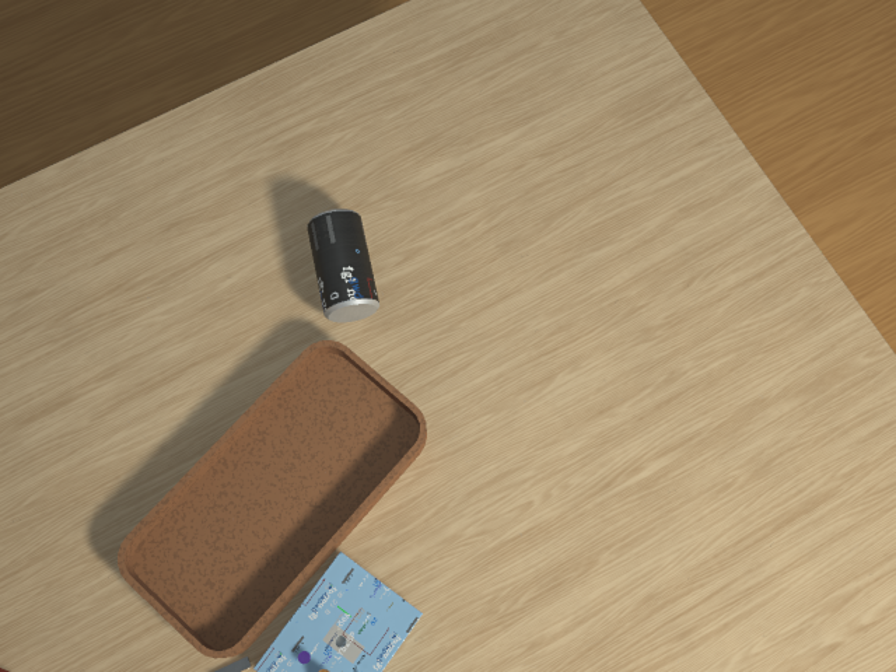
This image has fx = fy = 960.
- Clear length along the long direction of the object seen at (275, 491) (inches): 13.1 inches
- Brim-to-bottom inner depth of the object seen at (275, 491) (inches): 1.2 inches
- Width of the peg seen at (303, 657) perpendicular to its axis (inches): 0.5 inches
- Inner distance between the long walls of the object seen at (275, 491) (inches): 6.3 inches
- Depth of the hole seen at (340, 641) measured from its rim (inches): 0.3 inches
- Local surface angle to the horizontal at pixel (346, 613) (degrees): 0 degrees
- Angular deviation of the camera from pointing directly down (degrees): 17 degrees
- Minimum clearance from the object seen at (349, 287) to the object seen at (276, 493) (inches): 1.1 inches
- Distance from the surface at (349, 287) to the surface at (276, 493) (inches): 9.7 inches
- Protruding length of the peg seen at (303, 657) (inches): 0.3 inches
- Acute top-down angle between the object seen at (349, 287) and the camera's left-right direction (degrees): 77 degrees
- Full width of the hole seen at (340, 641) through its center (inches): 0.5 inches
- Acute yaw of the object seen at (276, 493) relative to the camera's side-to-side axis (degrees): 49 degrees
